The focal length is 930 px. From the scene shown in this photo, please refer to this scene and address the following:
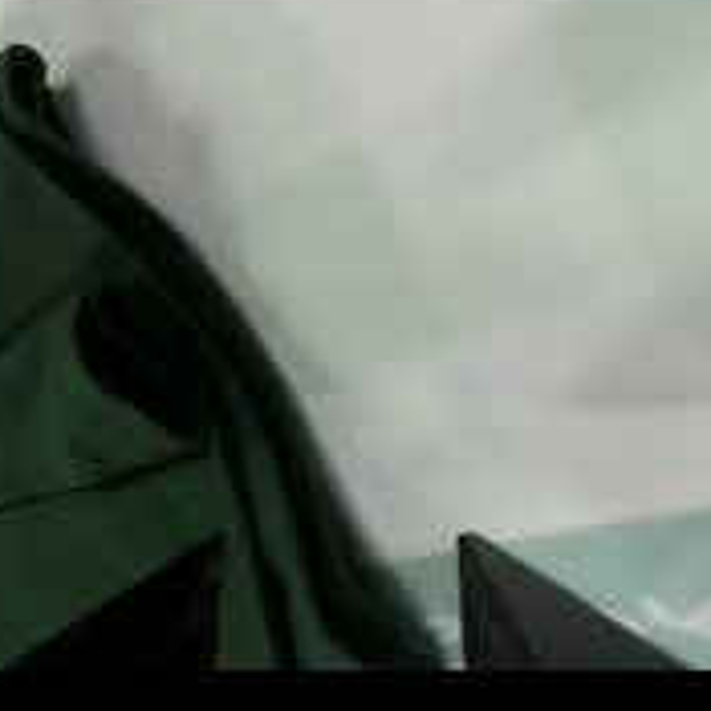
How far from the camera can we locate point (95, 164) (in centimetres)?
23.1

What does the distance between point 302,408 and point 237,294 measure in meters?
0.031

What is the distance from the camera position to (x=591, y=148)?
0.160 meters

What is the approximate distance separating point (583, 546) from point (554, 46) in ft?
0.319

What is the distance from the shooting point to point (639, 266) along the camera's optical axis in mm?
163

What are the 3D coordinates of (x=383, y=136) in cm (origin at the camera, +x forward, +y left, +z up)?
(18.1, -0.5, 4.2)

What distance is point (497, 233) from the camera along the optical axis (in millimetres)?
175

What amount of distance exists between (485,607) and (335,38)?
11.1cm

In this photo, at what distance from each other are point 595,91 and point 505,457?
0.073m

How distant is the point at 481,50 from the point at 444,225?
33 mm

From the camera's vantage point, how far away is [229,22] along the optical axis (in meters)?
0.191

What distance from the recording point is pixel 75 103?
0.753 feet

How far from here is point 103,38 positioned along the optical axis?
0.215 metres

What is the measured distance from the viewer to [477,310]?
18.3cm

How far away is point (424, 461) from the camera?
20.3 centimetres

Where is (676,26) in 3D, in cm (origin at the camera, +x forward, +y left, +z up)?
(14.6, -4.9, 5.1)

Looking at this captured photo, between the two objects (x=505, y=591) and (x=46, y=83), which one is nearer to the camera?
(x=505, y=591)

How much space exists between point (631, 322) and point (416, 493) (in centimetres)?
6.5

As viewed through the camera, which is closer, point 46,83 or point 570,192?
point 570,192

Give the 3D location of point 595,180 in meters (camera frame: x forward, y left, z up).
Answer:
(0.161, -0.041, 0.030)
